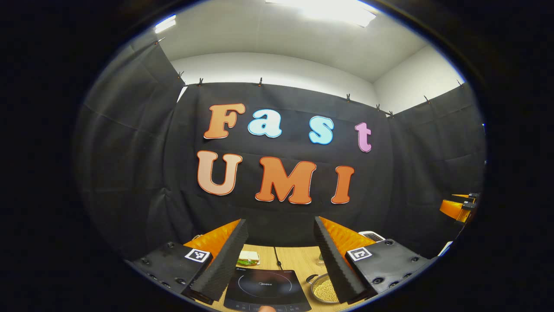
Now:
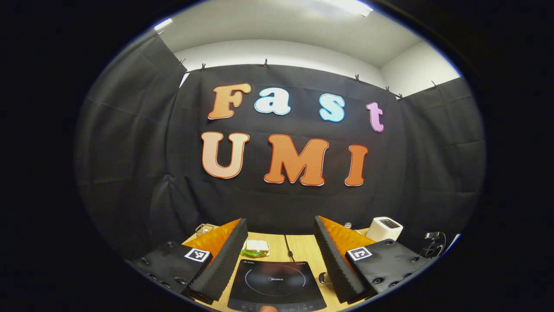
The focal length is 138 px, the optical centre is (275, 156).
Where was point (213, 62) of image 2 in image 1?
[210, 77]
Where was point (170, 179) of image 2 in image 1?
[166, 192]
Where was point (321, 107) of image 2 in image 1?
[311, 130]
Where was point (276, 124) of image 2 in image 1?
[267, 146]
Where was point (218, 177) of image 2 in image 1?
[212, 193]
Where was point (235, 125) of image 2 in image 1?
[229, 145]
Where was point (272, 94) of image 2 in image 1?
[265, 116]
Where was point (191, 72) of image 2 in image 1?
[189, 86]
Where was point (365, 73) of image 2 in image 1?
[357, 89]
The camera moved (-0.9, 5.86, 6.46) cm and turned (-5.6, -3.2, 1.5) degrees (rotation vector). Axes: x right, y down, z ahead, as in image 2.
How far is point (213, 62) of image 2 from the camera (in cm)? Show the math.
In image 1: (210, 77)
Lens distortion: too large to triangulate
Estimated depth ≈ 110.8 cm
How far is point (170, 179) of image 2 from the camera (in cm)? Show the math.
In image 1: (166, 192)
Lens distortion: too large to triangulate
Estimated depth ≈ 69.9 cm
